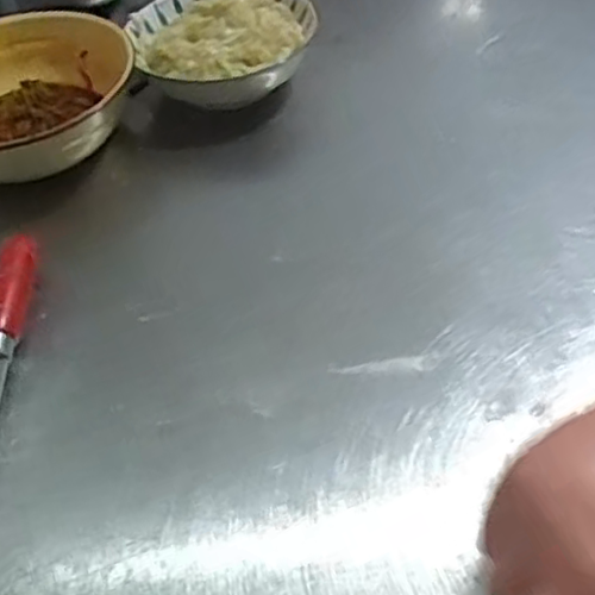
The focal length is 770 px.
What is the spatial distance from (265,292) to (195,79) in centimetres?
22.1

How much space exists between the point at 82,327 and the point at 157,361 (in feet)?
0.22

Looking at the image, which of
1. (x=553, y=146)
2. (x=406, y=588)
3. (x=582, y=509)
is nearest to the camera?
(x=582, y=509)

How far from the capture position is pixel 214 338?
1.754 ft

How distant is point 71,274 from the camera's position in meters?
0.59

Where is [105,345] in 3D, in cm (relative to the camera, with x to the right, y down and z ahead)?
(-13.3, 3.3, 53.5)

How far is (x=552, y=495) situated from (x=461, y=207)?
370 mm

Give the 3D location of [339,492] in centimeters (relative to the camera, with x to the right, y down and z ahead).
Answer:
(2.4, 11.1, 44.6)

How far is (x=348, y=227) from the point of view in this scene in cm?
60.2

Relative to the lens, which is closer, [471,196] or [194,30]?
[471,196]

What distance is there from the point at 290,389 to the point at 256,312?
0.08 meters

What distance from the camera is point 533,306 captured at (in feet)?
1.73

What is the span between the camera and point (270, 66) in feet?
2.16

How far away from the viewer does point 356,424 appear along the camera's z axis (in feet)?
1.55

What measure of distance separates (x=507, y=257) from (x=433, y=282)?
2.29 inches

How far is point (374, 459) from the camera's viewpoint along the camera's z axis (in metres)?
0.46

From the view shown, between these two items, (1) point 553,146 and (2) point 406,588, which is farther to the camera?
(1) point 553,146

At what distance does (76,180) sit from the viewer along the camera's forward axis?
0.66 meters

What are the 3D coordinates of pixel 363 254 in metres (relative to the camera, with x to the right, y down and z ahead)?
(0.050, -0.033, 0.586)

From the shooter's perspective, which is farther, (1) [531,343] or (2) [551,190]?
(2) [551,190]

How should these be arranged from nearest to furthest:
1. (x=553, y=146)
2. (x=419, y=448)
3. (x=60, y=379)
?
(x=419, y=448), (x=60, y=379), (x=553, y=146)

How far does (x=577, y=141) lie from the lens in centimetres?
66.7

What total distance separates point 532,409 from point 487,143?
10.70 inches
